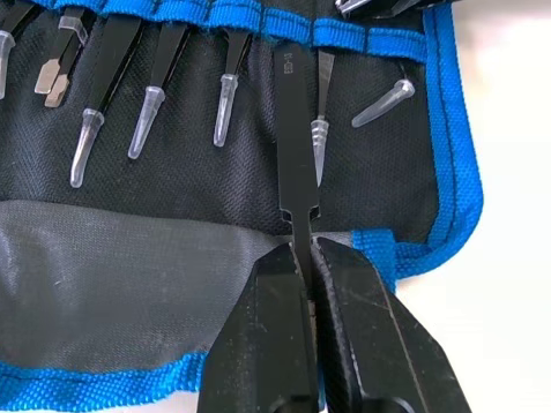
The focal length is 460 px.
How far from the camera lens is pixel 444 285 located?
0.442ft

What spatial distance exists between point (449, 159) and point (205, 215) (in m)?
0.08

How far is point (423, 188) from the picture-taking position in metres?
0.14

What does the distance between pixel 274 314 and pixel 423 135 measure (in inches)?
4.12

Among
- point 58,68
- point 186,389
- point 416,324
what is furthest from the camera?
point 58,68

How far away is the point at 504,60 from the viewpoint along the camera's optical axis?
16.5 centimetres

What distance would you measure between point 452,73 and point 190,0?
9.6 cm

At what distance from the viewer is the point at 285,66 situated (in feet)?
0.49

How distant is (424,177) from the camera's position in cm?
14.4

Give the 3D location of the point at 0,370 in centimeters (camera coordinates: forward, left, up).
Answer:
(10.9, 6.8, -4.1)

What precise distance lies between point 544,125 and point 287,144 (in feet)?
0.30

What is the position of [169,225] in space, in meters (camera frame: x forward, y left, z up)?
(0.129, 0.030, -0.005)

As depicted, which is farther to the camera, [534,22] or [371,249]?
[534,22]

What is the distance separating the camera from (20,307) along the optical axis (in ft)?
0.38

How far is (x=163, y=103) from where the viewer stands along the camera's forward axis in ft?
0.49

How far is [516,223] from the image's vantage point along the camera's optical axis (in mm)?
143

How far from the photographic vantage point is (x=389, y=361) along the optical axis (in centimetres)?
6.1

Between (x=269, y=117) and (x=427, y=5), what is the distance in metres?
0.07

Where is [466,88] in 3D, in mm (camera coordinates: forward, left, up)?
(159, -66, 41)

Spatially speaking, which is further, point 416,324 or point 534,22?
point 534,22

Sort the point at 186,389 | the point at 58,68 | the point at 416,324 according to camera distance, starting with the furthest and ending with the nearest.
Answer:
the point at 58,68, the point at 186,389, the point at 416,324

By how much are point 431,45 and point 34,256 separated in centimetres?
15.0

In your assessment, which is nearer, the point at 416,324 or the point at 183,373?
the point at 416,324
